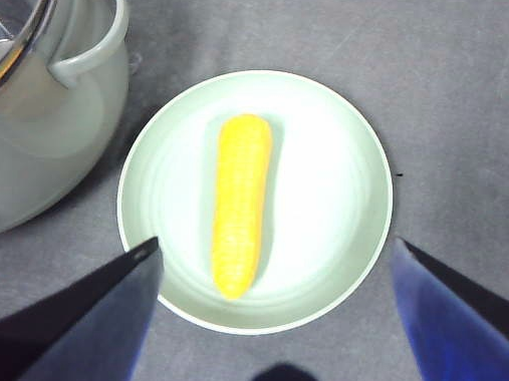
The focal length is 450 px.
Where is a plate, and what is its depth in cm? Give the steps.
Location: (360, 173)
Endpoints: (182, 92), (331, 309)
Apparent span = √((331 - 182)² + (309 - 92)²) = 263 px
Physical span ≈ 19.8 cm
Depth = focal length · physical span / apparent span = 450 · 19.8 / 263 = 33.9 cm
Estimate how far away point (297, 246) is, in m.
0.337
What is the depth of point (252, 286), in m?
0.327
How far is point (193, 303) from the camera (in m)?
0.313
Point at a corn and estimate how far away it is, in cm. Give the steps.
Location: (240, 203)
Endpoints: (235, 298), (247, 114)
Apparent span = √((247 - 235)² + (298 - 114)²) = 184 px
Physical span ≈ 13.2 cm
Depth = focal length · physical span / apparent span = 450 · 13.2 / 184 = 32.3 cm
